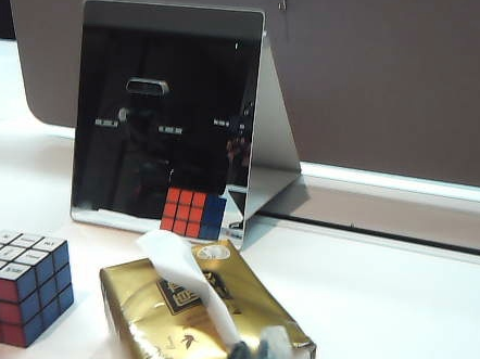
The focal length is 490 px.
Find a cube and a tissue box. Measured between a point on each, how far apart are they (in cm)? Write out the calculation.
Cube: pixel (11, 290), depth ≈ 33.5 cm
Tissue box: pixel (173, 354), depth ≈ 26.7 cm
Offset in the image plane ≈ 12.8 cm
Depth offset = 33.5 − 26.7 = 6.8 cm
Straight-line distance = √(offset in the image plane² + depth offset²) = √(12.8² + 6.8²) = 14.5 cm
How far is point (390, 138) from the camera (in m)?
0.62
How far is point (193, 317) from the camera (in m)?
0.29
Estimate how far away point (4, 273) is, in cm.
33.8
